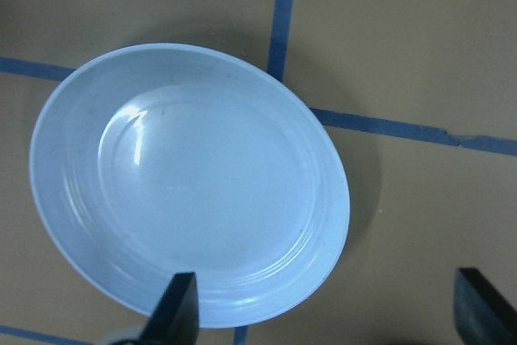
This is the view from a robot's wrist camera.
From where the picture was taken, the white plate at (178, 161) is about 0.270 m away.
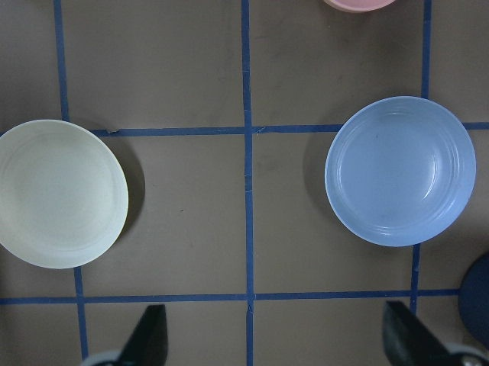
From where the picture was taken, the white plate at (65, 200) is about 0.492 m away.
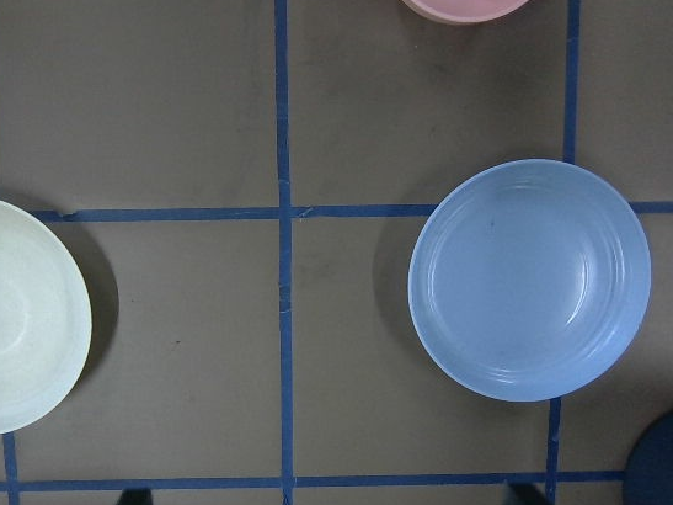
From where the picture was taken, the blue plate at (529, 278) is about 0.489 m away.
